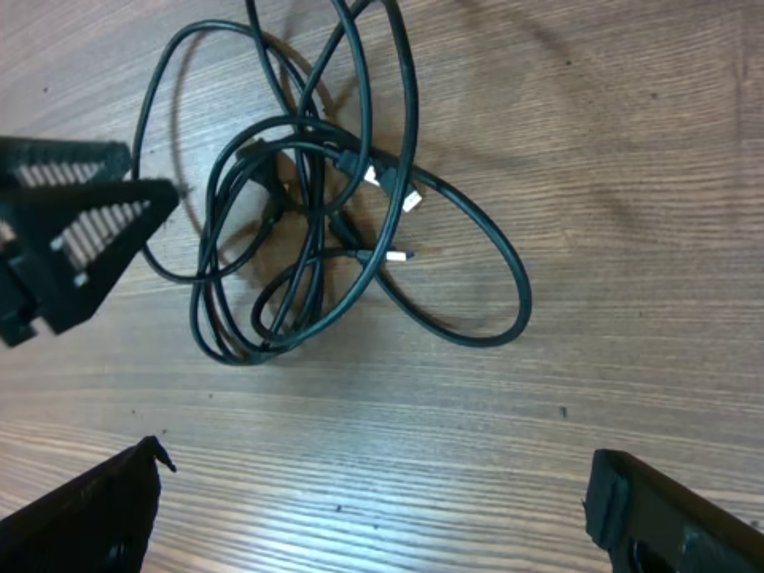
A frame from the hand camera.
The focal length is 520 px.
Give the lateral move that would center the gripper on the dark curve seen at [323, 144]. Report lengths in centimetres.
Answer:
Left by 3.4 cm
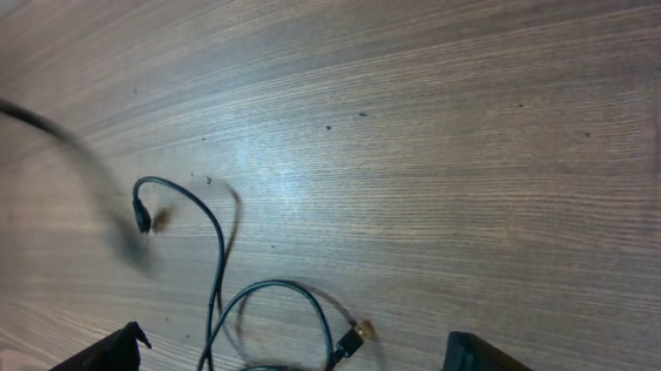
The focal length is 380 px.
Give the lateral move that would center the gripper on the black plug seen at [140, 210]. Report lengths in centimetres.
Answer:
Left by 19.6 cm
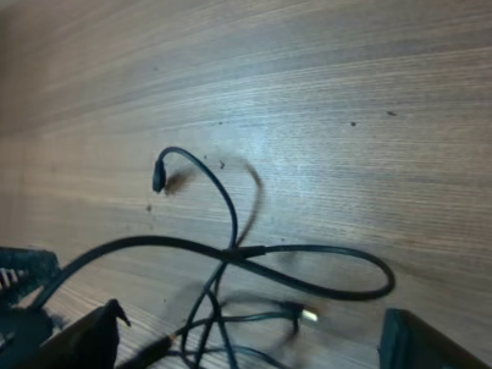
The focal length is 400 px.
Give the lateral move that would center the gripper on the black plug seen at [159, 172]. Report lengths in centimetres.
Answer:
Left by 11.7 cm
